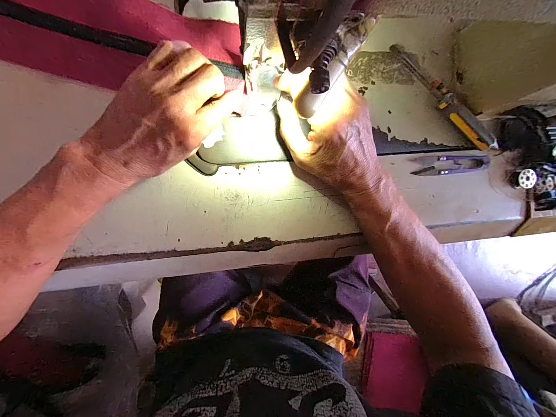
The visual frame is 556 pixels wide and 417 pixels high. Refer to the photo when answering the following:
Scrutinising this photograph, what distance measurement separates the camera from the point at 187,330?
39.3cm

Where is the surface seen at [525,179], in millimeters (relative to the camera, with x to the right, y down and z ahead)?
(321, -38, 307)

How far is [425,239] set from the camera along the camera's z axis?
25.2 cm

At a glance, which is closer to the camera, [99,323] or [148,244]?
[148,244]

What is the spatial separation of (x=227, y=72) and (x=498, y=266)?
1645mm

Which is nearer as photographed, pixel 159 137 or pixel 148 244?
pixel 159 137

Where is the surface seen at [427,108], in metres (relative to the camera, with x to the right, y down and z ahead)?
(0.184, -0.123, 0.291)

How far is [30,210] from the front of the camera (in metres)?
0.181

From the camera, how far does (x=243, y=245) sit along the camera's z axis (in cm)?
26.7

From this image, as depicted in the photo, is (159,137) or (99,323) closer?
(159,137)

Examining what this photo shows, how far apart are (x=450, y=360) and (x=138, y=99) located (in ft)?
1.260

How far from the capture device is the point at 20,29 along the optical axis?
22.8cm

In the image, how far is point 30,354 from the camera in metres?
0.554

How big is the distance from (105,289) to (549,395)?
1227 mm

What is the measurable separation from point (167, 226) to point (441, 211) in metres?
0.333

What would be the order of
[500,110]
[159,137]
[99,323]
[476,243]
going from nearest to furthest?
[159,137] < [500,110] < [99,323] < [476,243]

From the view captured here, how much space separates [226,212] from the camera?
0.262 metres

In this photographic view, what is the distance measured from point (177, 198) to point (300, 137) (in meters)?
0.144

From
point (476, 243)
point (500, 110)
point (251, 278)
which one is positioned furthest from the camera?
point (476, 243)

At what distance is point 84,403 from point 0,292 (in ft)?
2.138

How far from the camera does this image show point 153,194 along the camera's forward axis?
0.813 ft

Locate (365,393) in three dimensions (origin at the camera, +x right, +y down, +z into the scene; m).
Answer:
(0.220, 0.464, 0.593)

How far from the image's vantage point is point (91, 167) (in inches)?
7.52
